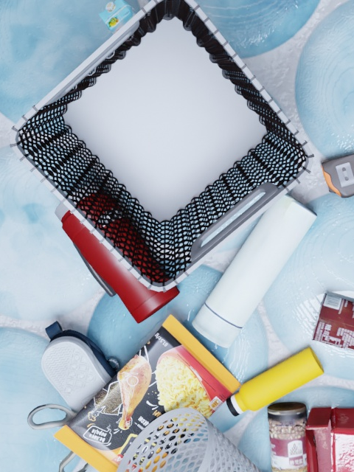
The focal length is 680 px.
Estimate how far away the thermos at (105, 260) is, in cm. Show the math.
Edges: (56, 211), (174, 298)
Physical size parallel to the image plane ~ 21.3 cm
Size in the image = sqrt((174 - 56)**2 + (298 - 211)**2) = 147 px
Distance = focal length * physical size / size in the image = 680 * 21.3 / 147 = 98.5 cm
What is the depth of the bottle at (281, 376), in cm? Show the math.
Edges: (229, 408), (318, 358)
Physical size parallel to the image plane ~ 14.5 cm
Size in the image = sqrt((318 - 229)**2 + (408 - 358)**2) = 102 px
Distance = focal length * physical size / size in the image = 680 * 14.5 / 102 = 96.7 cm
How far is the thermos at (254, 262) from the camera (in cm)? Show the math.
Edges: (299, 202), (207, 340)
Physical size parallel to the image plane ~ 23.3 cm
Size in the image = sqrt((299 - 207)**2 + (340 - 202)**2) = 166 px
Distance = focal length * physical size / size in the image = 680 * 23.3 / 166 = 95.4 cm
